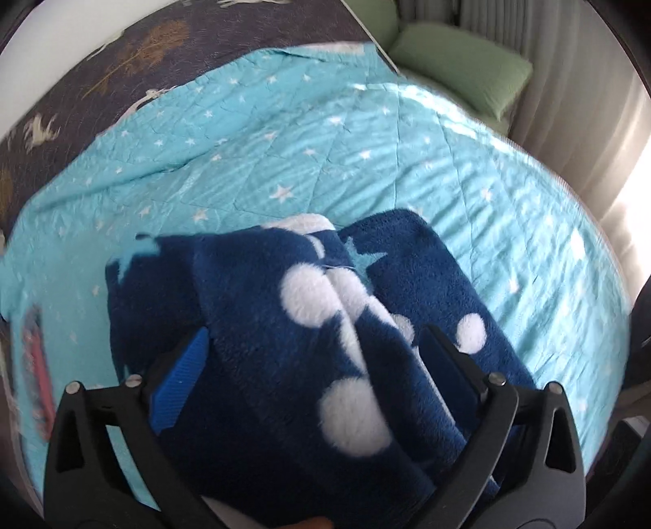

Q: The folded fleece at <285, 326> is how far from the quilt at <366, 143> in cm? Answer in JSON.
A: {"result_cm": 31.6}
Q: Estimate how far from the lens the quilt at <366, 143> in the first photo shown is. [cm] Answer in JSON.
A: {"result_cm": 33.9}
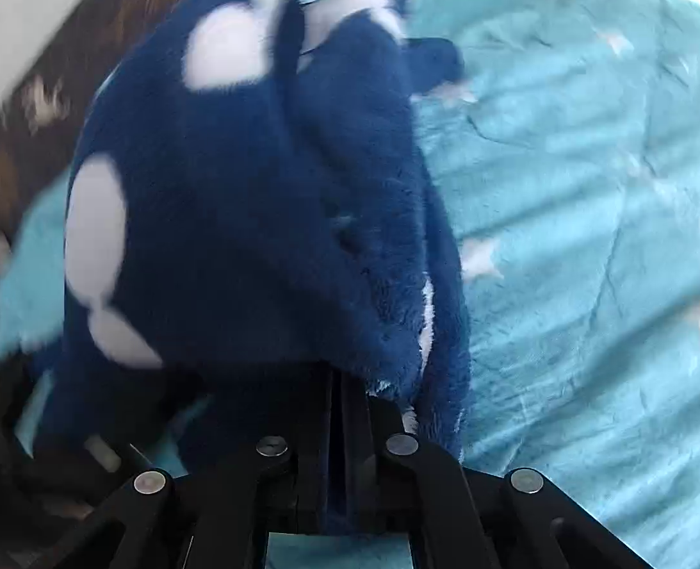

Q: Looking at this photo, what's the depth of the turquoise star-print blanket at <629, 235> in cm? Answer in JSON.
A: {"result_cm": 11.8}
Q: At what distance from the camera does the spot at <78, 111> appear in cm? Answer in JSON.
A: {"result_cm": 74.2}
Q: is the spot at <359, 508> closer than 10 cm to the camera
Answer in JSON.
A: {"result": true}
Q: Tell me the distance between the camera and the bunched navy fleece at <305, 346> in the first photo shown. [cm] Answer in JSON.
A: {"result_cm": 10.7}
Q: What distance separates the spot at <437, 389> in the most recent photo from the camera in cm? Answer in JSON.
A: {"result_cm": 11.4}
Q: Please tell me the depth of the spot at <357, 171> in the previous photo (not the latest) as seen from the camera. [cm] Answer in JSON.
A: {"result_cm": 29.6}
